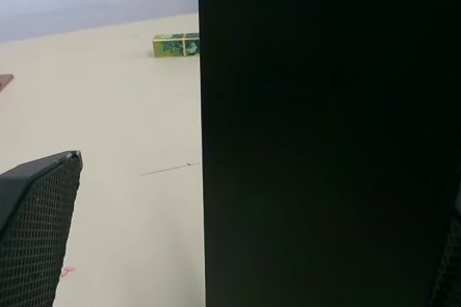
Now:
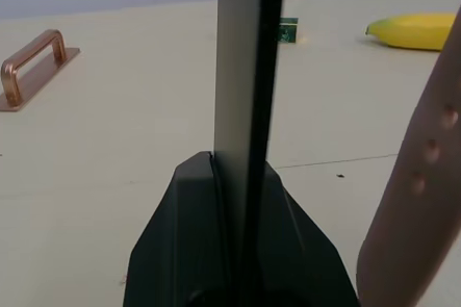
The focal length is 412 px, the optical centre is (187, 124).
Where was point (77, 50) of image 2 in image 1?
[11, 76]
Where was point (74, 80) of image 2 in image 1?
[9, 105]
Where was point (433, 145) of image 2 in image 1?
moved
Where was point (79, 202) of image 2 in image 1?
hidden
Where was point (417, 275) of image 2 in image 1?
on the gripper
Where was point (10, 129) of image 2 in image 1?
out of view
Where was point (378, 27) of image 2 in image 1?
hidden
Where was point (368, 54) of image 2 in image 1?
hidden
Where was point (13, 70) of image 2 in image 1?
out of view
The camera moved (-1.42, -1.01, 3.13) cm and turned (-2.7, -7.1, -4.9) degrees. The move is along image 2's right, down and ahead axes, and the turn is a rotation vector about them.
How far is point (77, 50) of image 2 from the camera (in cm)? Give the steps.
In image 1: (11, 76)
Lens distortion: small
With the camera's turn undone = (11, 76) rotated by (2.7, 7.1, 4.9) degrees = (73, 46)
Disparity in x = 73 - 77 = -4 px, too small to triangulate
Estimated depth ≈ 45.0 cm
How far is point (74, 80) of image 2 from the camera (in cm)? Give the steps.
In image 1: (9, 105)
Lens distortion: small
With the camera's turn undone = (9, 105) rotated by (2.7, 7.1, 4.9) degrees = (69, 74)
Disparity in y = 74 - 80 = -6 px, too small to triangulate
Estimated depth ≈ 38.4 cm
